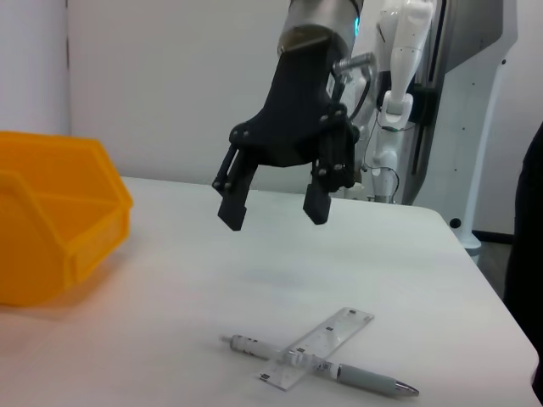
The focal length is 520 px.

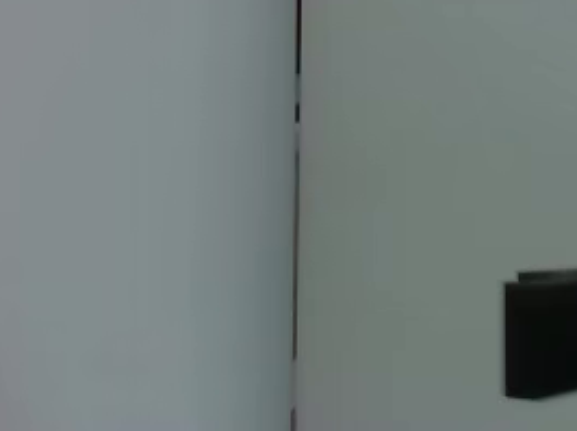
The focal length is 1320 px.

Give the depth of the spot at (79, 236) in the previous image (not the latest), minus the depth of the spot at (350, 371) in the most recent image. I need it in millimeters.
-393 millimetres.
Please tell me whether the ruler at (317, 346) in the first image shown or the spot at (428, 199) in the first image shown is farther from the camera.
The spot at (428, 199) in the first image shown.
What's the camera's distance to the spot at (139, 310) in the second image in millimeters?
694 millimetres.
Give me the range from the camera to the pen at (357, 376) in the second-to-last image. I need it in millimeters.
366 millimetres.
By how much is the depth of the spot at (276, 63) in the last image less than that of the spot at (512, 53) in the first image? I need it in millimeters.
1415 millimetres.
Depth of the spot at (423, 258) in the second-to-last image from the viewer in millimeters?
609 millimetres.
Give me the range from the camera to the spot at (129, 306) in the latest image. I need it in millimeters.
686 millimetres.
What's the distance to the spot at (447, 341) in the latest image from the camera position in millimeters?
787 millimetres.
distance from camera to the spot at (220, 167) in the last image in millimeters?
767 millimetres.
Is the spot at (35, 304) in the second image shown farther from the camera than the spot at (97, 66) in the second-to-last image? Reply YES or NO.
NO.
